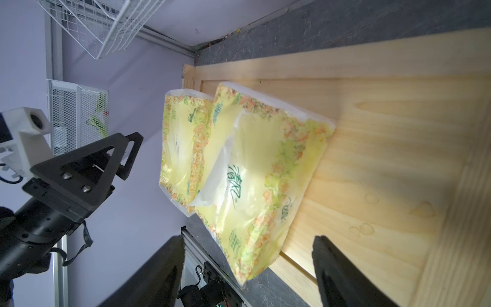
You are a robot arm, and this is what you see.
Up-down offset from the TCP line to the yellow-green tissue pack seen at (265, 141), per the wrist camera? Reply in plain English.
Nudge it 4.1 centimetres up.
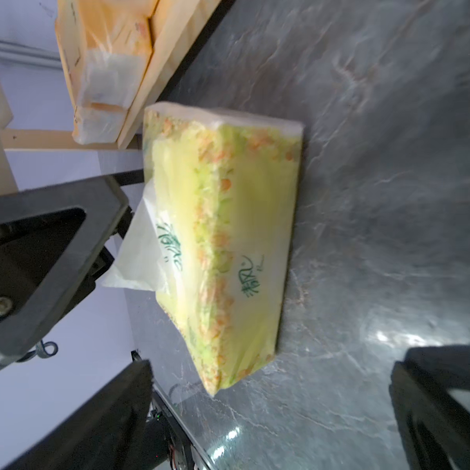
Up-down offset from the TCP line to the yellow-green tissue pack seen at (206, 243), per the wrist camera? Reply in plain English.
Nudge it 3.6 centimetres up.
